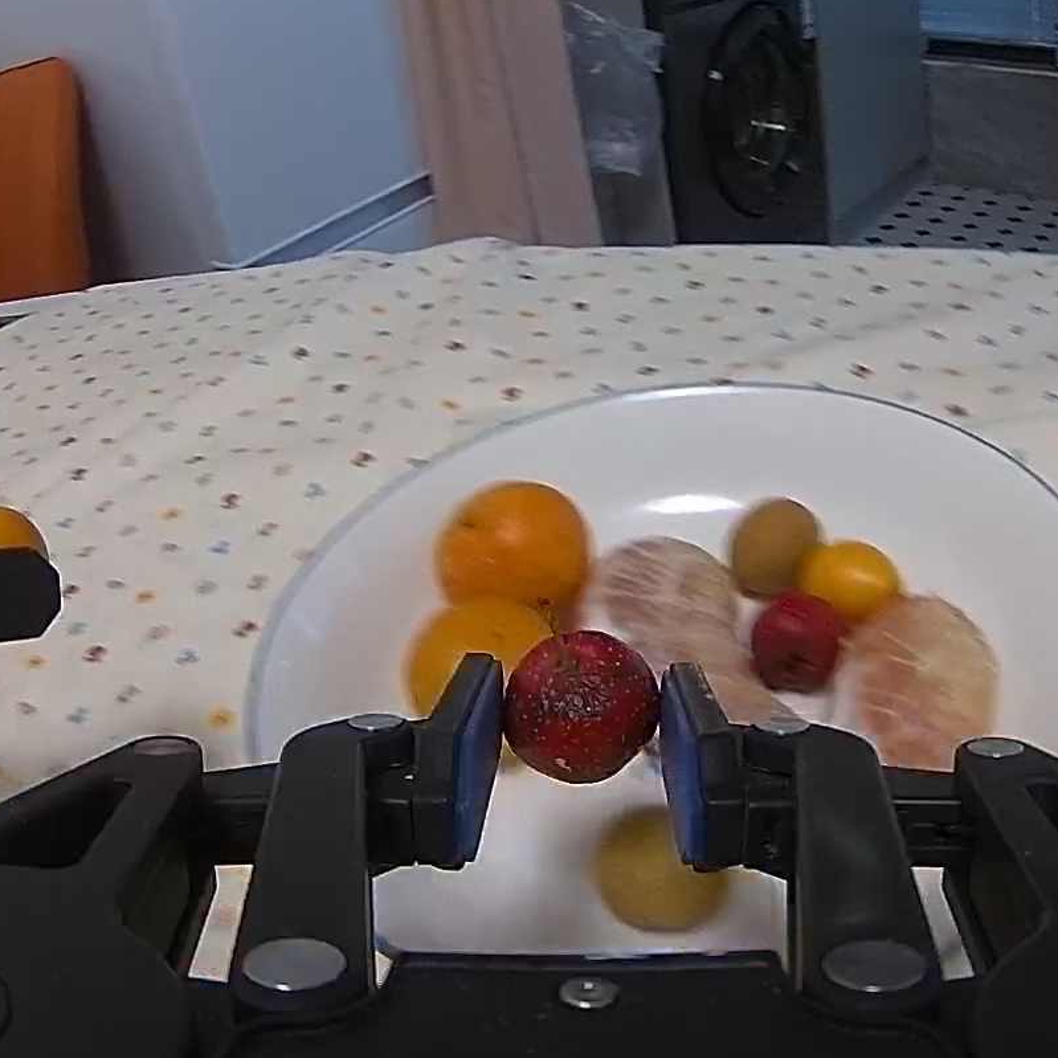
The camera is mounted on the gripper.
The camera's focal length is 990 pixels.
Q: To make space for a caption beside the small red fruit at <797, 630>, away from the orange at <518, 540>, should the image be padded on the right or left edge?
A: Right
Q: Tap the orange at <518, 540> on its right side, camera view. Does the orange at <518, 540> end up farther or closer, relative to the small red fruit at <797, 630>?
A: Farther
